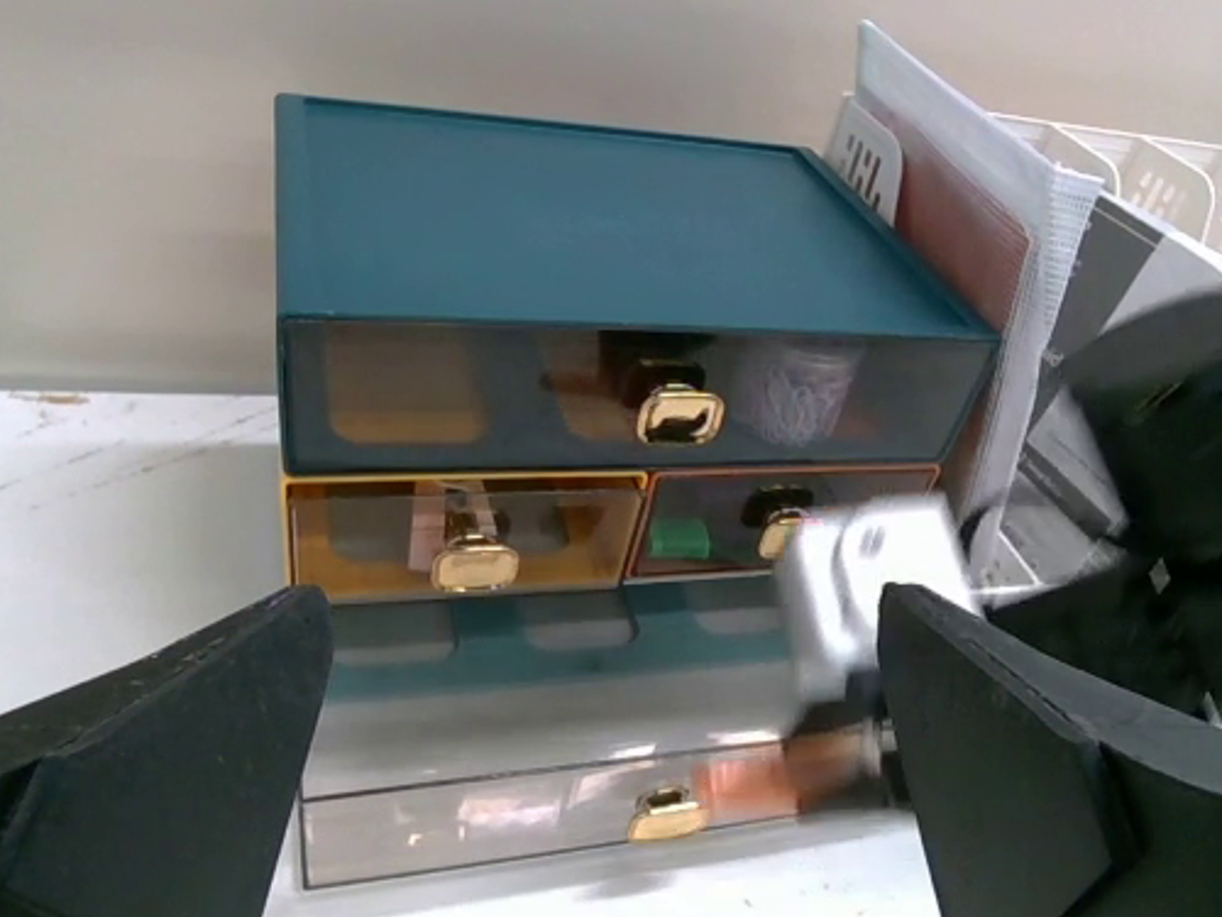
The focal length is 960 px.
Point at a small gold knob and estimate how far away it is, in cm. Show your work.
Pixel: (668, 815)
Opposite edges: (633, 819), (703, 807)
Size in the image = sqrt((703 - 633)^2 + (819 - 807)^2) = 71 px
Physical size ≈ 3.2 cm
Depth = focal length * physical size / size in the image = 960 * 3.2 / 71 = 43.3 cm
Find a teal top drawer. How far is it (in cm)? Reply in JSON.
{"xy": [516, 292], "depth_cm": 39.7}
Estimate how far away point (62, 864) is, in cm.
8.1
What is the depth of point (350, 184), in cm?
44.2
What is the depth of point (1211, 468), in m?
0.245
